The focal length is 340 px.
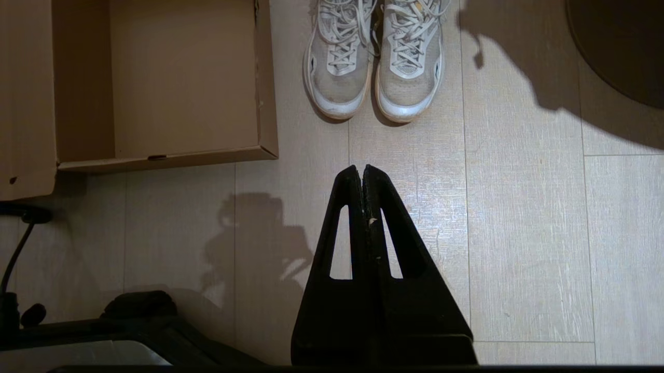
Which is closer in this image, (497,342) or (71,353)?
(71,353)

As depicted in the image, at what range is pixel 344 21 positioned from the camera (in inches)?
20.66

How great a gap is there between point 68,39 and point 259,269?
0.488 m

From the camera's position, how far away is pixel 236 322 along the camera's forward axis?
589 millimetres

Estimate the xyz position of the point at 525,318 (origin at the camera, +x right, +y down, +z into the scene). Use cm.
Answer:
(32.6, 22.5, 56.8)

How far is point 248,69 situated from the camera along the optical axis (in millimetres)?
610

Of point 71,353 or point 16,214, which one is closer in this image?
point 71,353

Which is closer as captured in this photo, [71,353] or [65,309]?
[71,353]

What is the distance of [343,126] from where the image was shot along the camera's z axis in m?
0.598

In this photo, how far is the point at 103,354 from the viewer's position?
0.341 m

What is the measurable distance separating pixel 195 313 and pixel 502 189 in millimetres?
586

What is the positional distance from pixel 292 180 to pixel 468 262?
0.339 metres

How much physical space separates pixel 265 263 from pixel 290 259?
46 mm

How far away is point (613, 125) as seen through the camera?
0.575 meters

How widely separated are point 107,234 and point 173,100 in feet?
0.908

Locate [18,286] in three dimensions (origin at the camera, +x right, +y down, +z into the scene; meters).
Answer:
(-0.586, 0.183, 0.610)

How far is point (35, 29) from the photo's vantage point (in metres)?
0.523

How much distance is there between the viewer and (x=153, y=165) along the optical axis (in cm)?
53.6

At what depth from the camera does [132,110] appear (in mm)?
617

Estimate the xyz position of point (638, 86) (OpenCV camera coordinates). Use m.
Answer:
(0.522, -0.175, 0.570)

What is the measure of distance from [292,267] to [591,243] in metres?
0.517
